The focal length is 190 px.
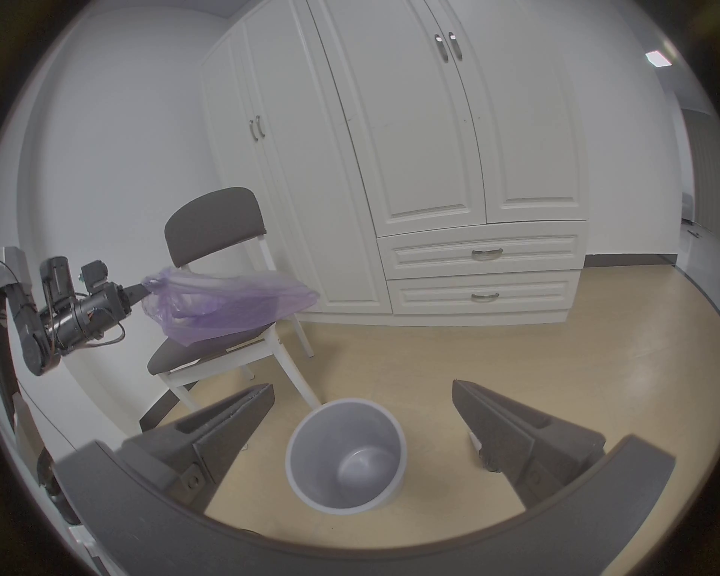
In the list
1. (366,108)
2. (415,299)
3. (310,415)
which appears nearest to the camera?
(310,415)

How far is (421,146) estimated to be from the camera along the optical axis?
518 millimetres

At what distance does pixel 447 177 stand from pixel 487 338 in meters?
0.63

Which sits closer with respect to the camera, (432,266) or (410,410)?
(410,410)

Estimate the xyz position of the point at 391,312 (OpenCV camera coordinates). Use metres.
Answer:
(0.149, 0.111, 0.901)

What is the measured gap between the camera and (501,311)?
691 millimetres

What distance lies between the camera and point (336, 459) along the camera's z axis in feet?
1.37

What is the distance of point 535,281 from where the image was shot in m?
0.58

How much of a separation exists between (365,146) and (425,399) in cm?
87.0

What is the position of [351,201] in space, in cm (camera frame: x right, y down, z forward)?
(-3.3, -33.0, 69.7)

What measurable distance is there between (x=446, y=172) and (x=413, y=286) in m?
0.45

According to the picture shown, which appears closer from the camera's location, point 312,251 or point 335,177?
point 335,177

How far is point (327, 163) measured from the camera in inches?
25.51

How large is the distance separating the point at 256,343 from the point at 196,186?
994mm

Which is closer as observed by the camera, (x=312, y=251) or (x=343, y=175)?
(x=343, y=175)

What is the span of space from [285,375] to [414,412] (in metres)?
0.58

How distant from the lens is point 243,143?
70.0cm

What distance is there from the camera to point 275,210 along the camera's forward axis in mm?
834

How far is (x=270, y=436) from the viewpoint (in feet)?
1.79

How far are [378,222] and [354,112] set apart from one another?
1.338ft

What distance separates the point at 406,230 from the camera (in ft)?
2.23

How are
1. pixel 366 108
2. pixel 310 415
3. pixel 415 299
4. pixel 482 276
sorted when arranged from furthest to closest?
pixel 415 299 → pixel 482 276 → pixel 366 108 → pixel 310 415

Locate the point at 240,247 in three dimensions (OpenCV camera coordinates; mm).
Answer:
(-733, -252, 1065)
